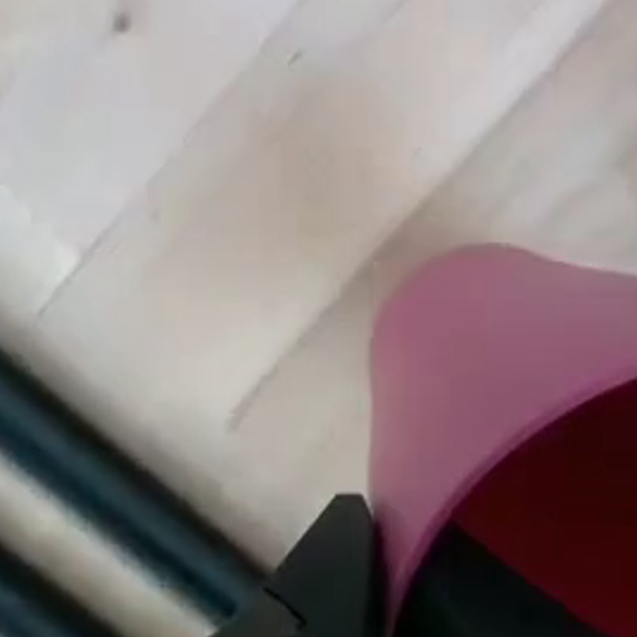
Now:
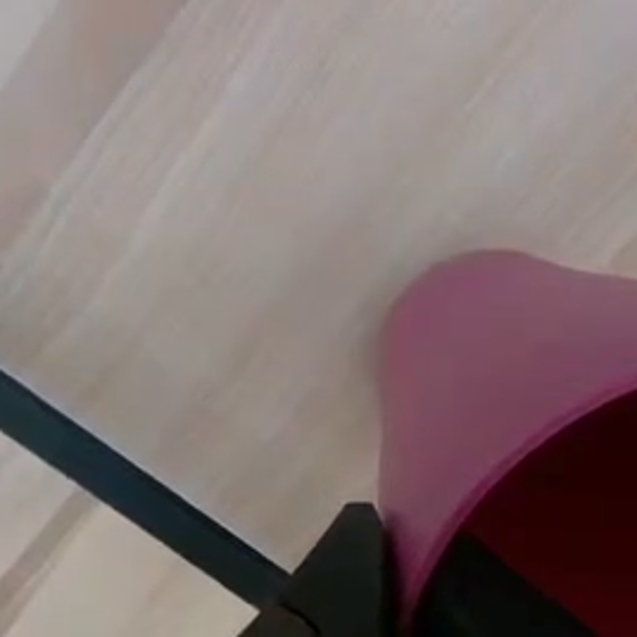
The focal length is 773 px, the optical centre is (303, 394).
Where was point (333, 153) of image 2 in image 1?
out of view
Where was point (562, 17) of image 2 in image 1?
out of view
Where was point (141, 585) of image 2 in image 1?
out of view
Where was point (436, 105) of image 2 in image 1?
out of view
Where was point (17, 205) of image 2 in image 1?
out of view
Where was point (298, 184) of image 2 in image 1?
out of view
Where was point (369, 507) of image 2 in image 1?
on the gripper
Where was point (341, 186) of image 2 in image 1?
out of view
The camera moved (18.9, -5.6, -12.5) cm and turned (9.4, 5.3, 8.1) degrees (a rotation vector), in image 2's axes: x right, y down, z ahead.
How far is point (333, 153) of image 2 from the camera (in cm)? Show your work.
Same point in image 1: out of view, so can't triangulate
Depth by eye ≈ 22.9 cm
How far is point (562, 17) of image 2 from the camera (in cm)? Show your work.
Same point in image 1: out of view, so can't triangulate
Depth by eye ≈ 23.3 cm
